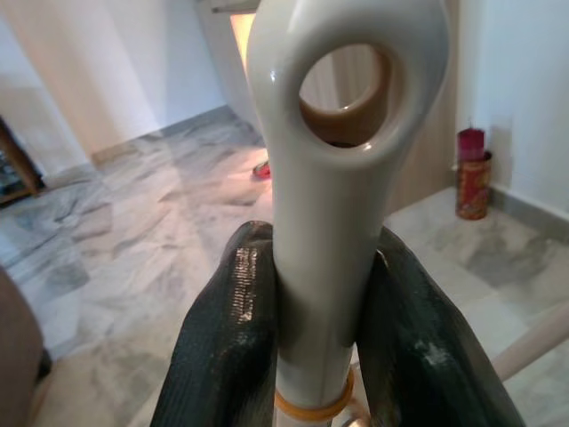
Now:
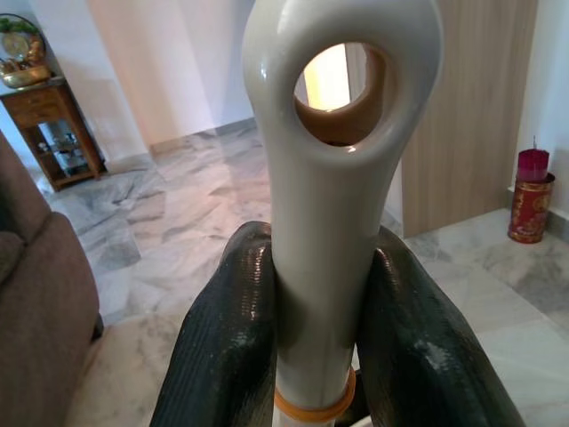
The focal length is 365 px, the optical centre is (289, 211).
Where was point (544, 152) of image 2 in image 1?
[480, 131]
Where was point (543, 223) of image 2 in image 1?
[486, 199]
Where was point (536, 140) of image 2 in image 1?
[472, 120]
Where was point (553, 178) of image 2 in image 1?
[490, 155]
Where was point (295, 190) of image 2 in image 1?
moved
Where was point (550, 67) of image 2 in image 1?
[478, 47]
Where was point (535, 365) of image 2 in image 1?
[488, 340]
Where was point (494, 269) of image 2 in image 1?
[445, 250]
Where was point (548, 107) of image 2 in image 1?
[480, 86]
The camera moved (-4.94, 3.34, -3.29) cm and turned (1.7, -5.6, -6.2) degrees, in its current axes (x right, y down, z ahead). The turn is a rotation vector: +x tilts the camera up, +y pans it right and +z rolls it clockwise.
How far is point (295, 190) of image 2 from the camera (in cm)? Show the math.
Same point in image 1: it moved, so can't triangulate
Depth ≈ 6.0 cm
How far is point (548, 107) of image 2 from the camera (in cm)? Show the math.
Same point in image 1: (480, 86)
Lens distortion: small
With the camera's turn undone = (480, 86) rotated by (-1.7, 5.6, 6.2) degrees = (539, 115)
Disparity in x = 539 - 548 = -9 px, too small to triangulate
Depth ≈ 109.2 cm
